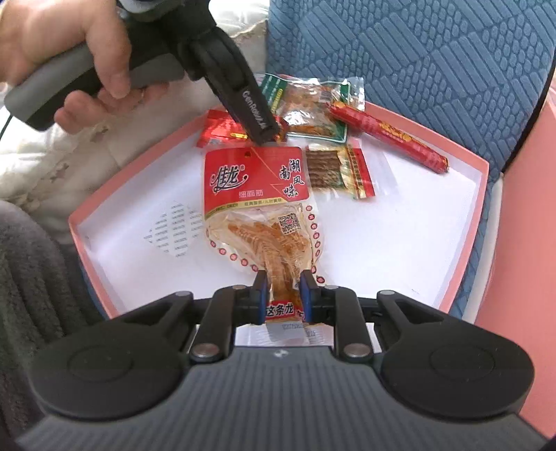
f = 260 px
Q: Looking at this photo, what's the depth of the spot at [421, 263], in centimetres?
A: 17.8 centimetres
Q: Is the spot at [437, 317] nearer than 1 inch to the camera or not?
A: No
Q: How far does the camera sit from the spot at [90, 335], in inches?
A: 2.0 inches
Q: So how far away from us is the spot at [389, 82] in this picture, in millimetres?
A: 243 millimetres
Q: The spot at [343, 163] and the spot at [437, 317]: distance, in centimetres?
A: 18.9 centimetres
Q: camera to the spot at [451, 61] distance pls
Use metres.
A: 0.179 metres
